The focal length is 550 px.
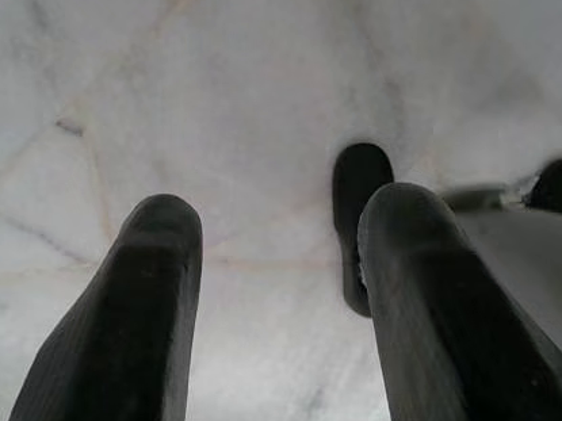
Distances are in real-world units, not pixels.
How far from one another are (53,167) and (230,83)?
0.225m

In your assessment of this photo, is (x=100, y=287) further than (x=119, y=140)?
No

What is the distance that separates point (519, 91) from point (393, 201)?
0.615 metres

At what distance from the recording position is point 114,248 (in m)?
0.081

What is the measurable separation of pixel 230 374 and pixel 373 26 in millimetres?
431

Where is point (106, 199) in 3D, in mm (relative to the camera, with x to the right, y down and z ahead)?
(-201, -12, 629)

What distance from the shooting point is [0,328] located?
2.119 feet

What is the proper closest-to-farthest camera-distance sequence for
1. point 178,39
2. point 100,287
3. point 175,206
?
point 100,287 → point 175,206 → point 178,39

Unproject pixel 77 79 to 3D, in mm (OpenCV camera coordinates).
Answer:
(-230, -149, 611)

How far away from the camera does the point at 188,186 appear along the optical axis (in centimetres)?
63.3

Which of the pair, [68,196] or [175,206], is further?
[68,196]

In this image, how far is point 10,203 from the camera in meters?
0.626

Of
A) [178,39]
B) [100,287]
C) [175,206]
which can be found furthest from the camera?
[178,39]

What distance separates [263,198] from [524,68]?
12.98 inches

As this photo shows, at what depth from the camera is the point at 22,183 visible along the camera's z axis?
623 mm

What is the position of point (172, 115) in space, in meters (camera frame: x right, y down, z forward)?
(-0.123, -0.107, 0.622)

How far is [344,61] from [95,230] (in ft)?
1.128

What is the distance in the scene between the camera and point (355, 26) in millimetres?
621

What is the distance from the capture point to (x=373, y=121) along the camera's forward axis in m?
0.635

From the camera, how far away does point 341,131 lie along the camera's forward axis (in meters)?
0.635

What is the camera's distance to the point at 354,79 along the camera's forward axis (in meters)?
0.628

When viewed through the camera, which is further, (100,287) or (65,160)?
(65,160)

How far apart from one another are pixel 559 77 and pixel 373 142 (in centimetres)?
22.4
